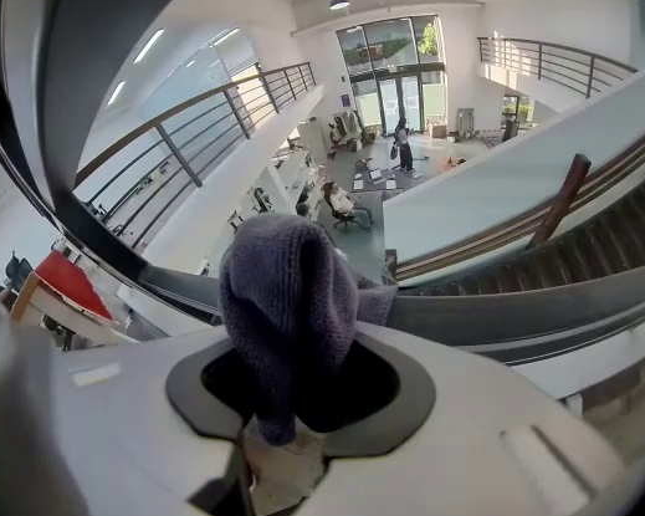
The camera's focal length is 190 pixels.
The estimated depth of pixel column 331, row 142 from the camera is 6615mm.
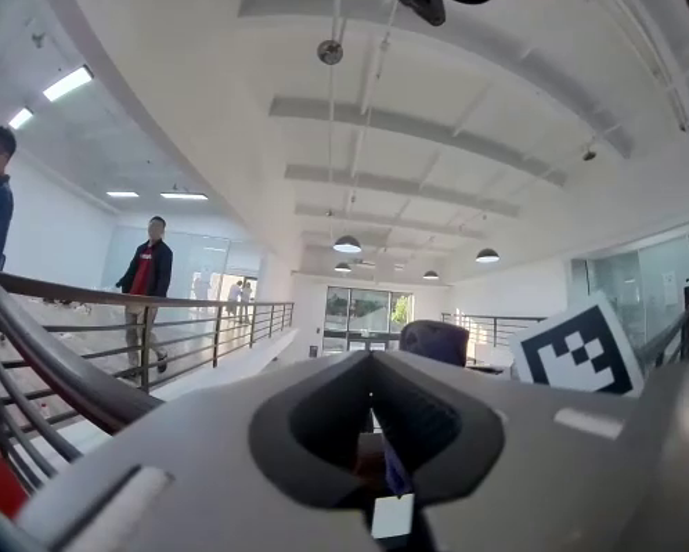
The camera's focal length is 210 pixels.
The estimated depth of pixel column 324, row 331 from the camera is 7193mm.
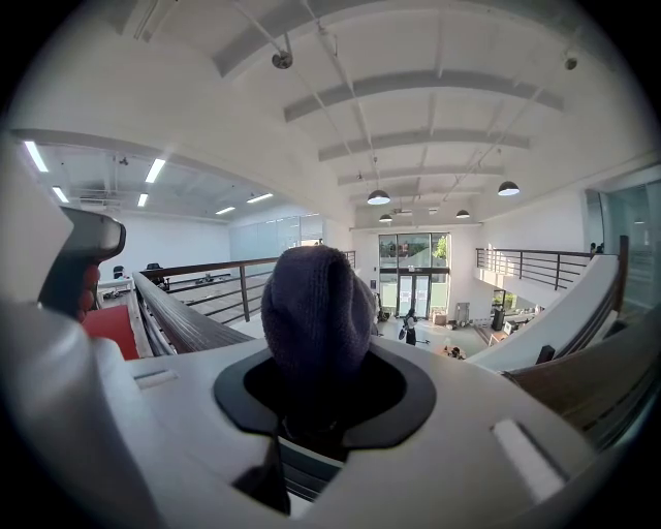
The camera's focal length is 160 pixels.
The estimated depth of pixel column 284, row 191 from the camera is 2703mm.
